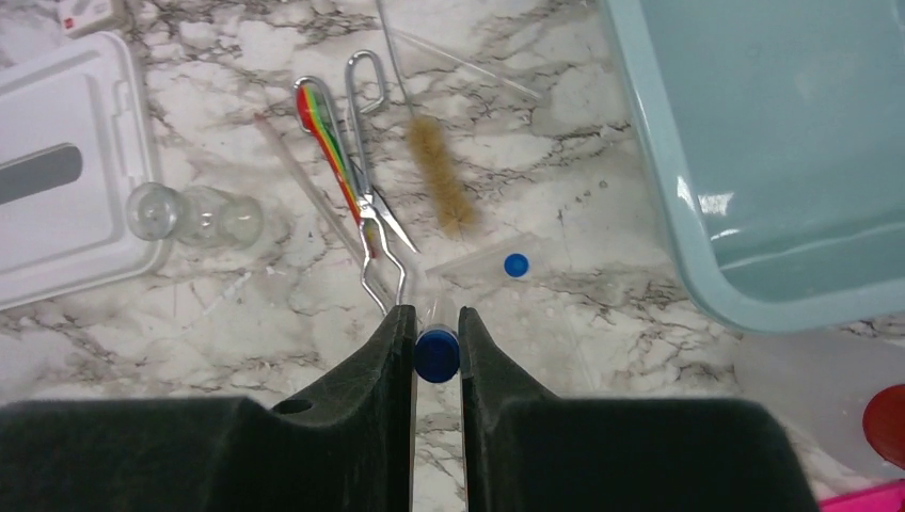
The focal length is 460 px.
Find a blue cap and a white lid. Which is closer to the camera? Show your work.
Blue cap: pixel (438, 344), depth ≈ 14.0 cm
White lid: pixel (77, 157), depth ≈ 40.3 cm
Depths: 14.0 < 40.3
Closer to the camera: blue cap
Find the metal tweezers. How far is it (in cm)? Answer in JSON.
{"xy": [375, 212], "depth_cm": 34.9}
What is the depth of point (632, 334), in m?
0.314
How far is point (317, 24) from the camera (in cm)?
36.6
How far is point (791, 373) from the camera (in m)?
0.270
